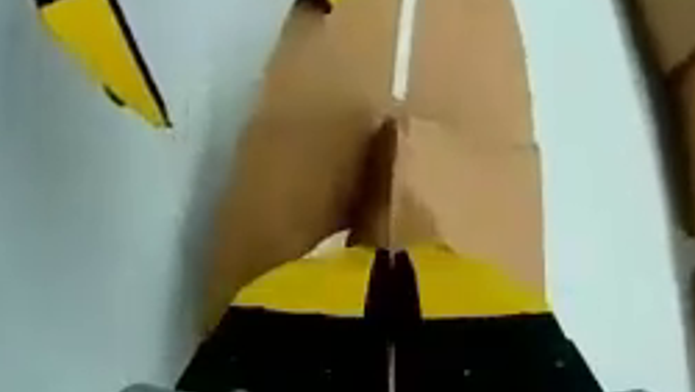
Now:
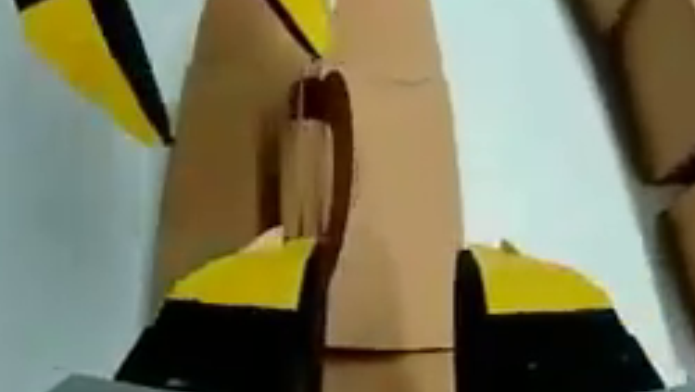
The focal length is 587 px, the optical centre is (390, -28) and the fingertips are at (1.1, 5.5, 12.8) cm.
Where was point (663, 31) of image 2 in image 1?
out of view
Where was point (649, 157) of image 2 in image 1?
out of view
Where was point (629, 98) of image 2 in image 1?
[685, 145]
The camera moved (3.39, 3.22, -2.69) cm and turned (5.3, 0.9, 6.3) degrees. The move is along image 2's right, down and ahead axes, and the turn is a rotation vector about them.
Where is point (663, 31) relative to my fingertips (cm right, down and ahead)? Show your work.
Match in image 1: out of view, so can't triangulate
Depth ≈ 27.4 cm
Right of the camera ≈ 13.8 cm
Down from the camera ≈ 3.0 cm
From the fingertips = (right, down, depth) - fingertips = (13.8, 3.0, 27.4) - (1.1, 5.5, 12.8) = (12.7, -2.5, 14.6) cm
Between the fingers? no
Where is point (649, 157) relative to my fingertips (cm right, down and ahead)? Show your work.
Match in image 1: out of view, so can't triangulate
Depth ≈ 27.5 cm
Right of the camera ≈ 13.5 cm
Down from the camera ≈ 9.7 cm
From the fingertips = (right, down, depth) - fingertips = (13.5, 9.7, 27.5) - (1.1, 5.5, 12.8) = (12.4, 4.2, 14.7) cm
Between the fingers? no
